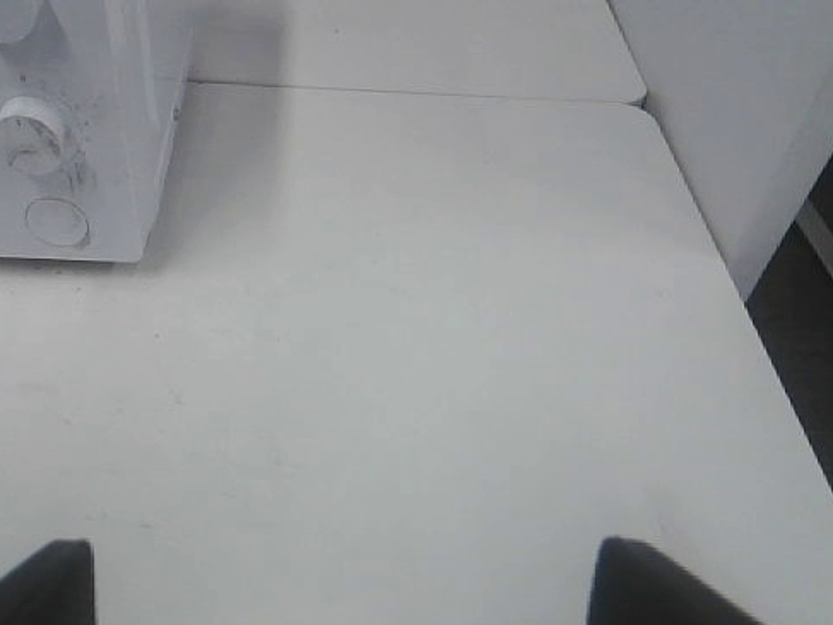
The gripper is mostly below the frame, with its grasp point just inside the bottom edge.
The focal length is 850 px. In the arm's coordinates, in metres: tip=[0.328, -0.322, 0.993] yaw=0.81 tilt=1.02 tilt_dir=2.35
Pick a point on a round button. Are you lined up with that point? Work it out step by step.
Round button: pixel (55, 221)
Going straight down, the gripper lands: below the image
Gap right in the image ≈ -0.147 m
Gap up in the image ≈ 0.333 m
Image right, in the arm's axes = (cos(yaw), sin(yaw)) = (cos(0.81), sin(0.81)) = (0.689, 0.724)
Image up, in the arm's axes = (-sin(yaw), cos(yaw)) = (-0.724, 0.689)
Move = gap right × image right + gap up × image up = -0.147 × (0.689, 0.724) + 0.333 × (-0.724, 0.689) = (-0.342, 0.123) m
Target = tip + move = (0.328, -0.322) + (-0.342, 0.123) = (-0.014, -0.199) m
Distance to move = √((-0.342)² + 0.123²) = 0.363 m
Lined up (within 0.02 m)? 0.363 ≥ 0.02, so no
